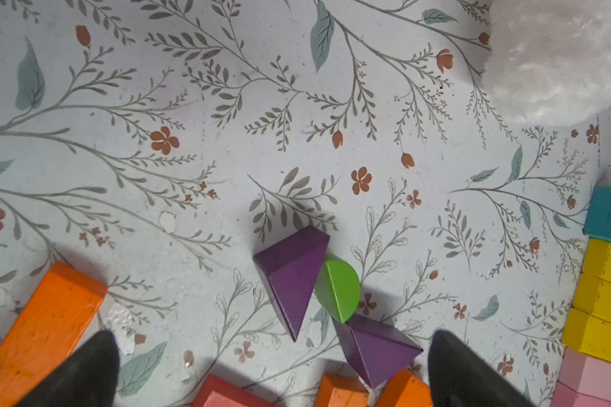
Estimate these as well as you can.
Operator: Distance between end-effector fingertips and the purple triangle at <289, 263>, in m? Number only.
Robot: 0.089
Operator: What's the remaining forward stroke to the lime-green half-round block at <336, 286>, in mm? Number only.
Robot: 77
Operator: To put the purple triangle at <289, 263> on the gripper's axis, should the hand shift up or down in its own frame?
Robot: down
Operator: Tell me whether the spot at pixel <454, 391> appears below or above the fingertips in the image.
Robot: below
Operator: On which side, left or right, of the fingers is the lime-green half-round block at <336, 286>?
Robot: right
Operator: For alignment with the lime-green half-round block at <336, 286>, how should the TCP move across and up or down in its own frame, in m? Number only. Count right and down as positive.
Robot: (0.033, 0.059)
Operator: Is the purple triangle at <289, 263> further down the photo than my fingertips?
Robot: no
